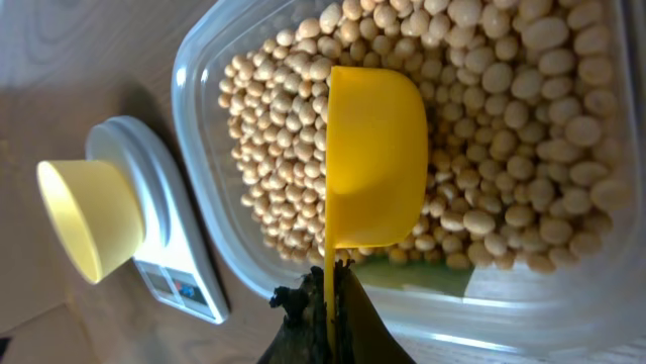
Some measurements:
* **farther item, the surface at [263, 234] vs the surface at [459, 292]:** The surface at [263, 234].
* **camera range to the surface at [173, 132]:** 30 centimeters.
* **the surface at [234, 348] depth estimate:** 35 centimeters.
